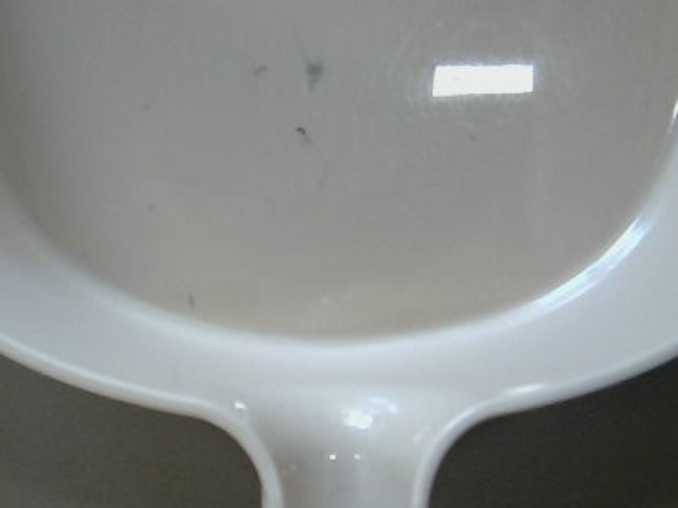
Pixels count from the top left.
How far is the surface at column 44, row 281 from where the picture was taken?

Around 7.1 in.

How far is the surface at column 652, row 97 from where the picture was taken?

Around 8.0 in.

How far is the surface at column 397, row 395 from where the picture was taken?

Around 6.3 in.

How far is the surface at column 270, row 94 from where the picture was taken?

Around 7.8 in.

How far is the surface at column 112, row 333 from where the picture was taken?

Around 7.0 in.

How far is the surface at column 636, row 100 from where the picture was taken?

Around 8.0 in.

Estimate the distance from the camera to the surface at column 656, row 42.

8.0 in, roughly.

